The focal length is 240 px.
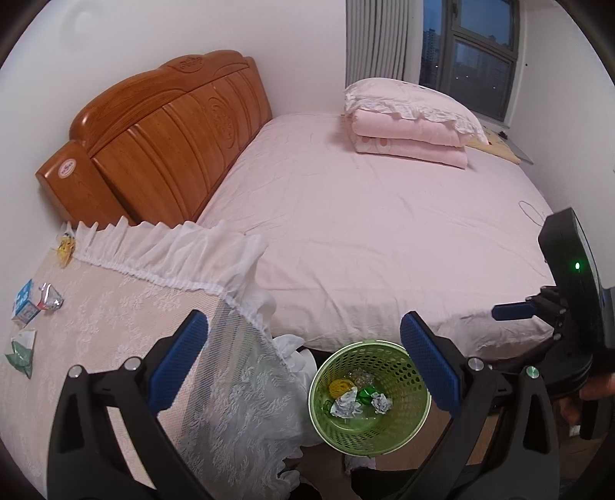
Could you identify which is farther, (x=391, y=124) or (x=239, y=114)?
(x=239, y=114)

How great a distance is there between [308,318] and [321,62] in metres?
1.57

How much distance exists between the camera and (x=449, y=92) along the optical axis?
156.6cm

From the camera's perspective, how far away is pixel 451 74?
4.628ft

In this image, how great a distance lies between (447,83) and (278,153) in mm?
1878

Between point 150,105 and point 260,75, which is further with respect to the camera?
point 260,75

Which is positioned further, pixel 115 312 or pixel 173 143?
pixel 173 143

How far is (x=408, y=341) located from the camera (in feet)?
0.33

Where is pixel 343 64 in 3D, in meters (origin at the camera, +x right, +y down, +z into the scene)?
(0.269, -1.247, 1.210)

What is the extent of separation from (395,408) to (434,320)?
26.7 cm

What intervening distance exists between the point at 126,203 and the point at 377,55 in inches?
79.86

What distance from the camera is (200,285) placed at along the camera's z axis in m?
0.26

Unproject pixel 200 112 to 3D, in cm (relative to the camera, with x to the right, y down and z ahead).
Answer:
(-40.8, -54.7, 75.8)

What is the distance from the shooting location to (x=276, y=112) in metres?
1.53

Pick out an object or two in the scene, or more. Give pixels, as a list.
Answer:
- foil wrapper (50,300)
- green packet (21,352)
- lace-covered table (115,308)
- yellow wrapper (65,248)
- green perforated basket (327,419)
- small blue-white box (24,306)

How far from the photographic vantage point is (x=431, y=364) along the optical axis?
0.250 feet

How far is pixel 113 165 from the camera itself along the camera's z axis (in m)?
0.44

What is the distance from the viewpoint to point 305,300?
59.4 centimetres
